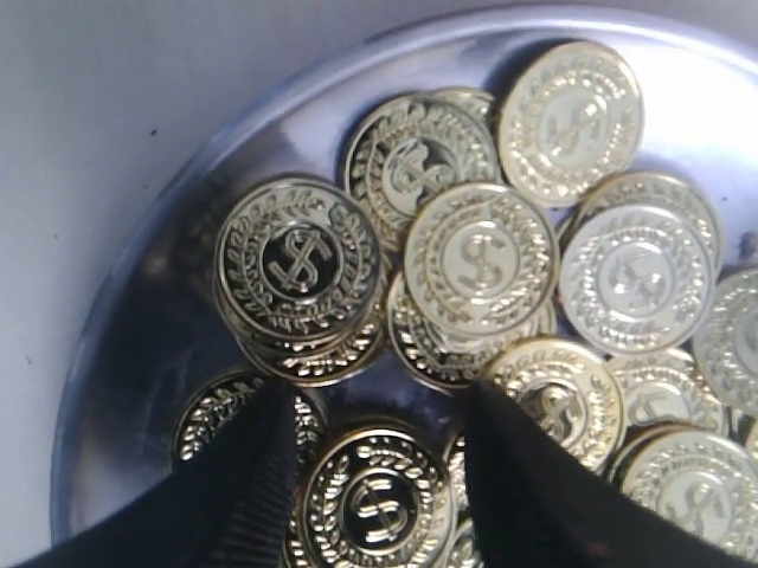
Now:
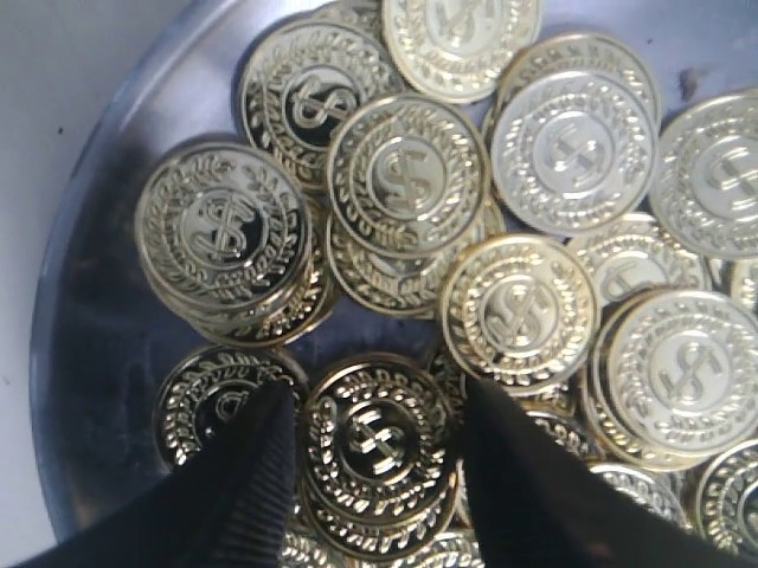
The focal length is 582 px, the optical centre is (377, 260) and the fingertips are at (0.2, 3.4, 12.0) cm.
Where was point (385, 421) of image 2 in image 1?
[393, 493]
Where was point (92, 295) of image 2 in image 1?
[154, 294]
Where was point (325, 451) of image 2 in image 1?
[327, 502]
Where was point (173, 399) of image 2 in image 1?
[199, 411]
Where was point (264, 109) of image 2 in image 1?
[368, 163]
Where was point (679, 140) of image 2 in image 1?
[732, 294]
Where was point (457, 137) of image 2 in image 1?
[537, 237]
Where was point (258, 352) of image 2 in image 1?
[293, 386]
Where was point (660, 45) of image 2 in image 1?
[733, 205]
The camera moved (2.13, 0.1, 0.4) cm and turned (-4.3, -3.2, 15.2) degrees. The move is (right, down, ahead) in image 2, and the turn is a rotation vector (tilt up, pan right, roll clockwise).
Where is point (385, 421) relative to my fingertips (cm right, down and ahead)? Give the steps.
Same point in image 1: (393, 493)
Lens distortion: small
With the camera's turn undone = (393, 493) rotated by (4.3, 3.2, -15.2) degrees = (478, 429)
Parallax in x = 478 - 385 = 93 px
Pixels from centre = 478 - 377 = 101 px
Depth = (focal length * move right - pixels from centre * move ahead) / parallax = (582 * 2.13 - 101 * 0.4) / 93 = (1239.66 - 40.4) / 93 = 1199.26 / 93 = 12.9 cm
Right of the camera = (x - centre x) * depth / focal length = (385 - 377) * 12.9 / 582 = 0.2 cm
Down from the camera = (y - centre y) * depth / focal length = (421 - 260) * 12.9 / 582 = 3.6 cm
From the fingertips = (right, down, depth) - fingertips = (0.2, 3.6, 12.9) - (0.2, 3.4, 12.0) = (0.0, 0.2, 0.9) cm
Between the fingers? maybe
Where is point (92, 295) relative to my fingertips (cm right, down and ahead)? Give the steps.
Same point in image 1: (154, 294)
Lens distortion: small
With the camera's turn undone = (154, 294) rotated by (4.3, 3.2, -15.2) degrees = (202, 302)
Parallax in x = 202 - 92 = 110 px
Pixels from centre = 202 - 377 = -175 px
Depth = (focal length * move right - pixels from centre * move ahead) / parallax = (582 * 2.13 - (-175) * 0.4) / 110 = (1239.66 - (-70)) / 110 = 1309.66 / 110 = 11.9 cm
Right of the camera = (x - centre x) * depth / focal length = (92 - 377) * 11.9 / 582 = -5.8 cm
Down from the camera = (y - centre y) * depth / focal length = (295 - 260) * 11.9 / 582 = 0.7 cm
From the fingertips = (right, down, depth) - fingertips = (-5.8, 0.7, 11.9) - (0.2, 3.4, 12.0) = (-6.0, -2.7, -0.1) cm
Between the fingers? no
